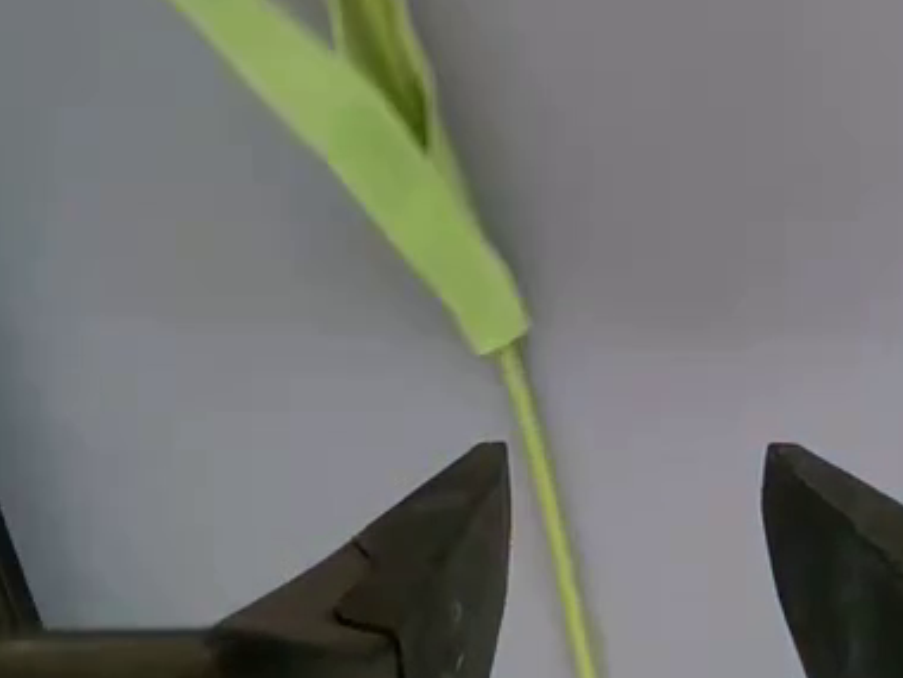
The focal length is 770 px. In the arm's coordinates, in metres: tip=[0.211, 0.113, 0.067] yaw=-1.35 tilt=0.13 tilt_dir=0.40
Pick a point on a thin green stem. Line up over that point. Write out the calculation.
Thin green stem: at (550, 507)
Where the gripper would land: (620, 356)
Error right in the picture ≈ -0.017 m
Error up in the picture ≈ -0.038 m
Picture right, in the arm's axes = (cos(yaw), sin(yaw)) = (cos(-1.35), sin(-1.35)) = (0.219, -0.976)
Picture up, in the arm's axes = (-sin(yaw), cos(yaw)) = (0.976, 0.219)
Move = error right · picture right + error up · picture up = -0.017 · (0.219, -0.976) + (-0.038) · (0.976, 0.219) = (-0.041, 0.008) m
Goal = tip + move = (0.211, 0.113) + (-0.041, 0.008) = (0.170, 0.121) m
Length of the move = √((-0.041)² + 0.008²) = 0.042 m
Lined up before moving (within 0.02 m)? 0.042 ≥ 0.02, so no
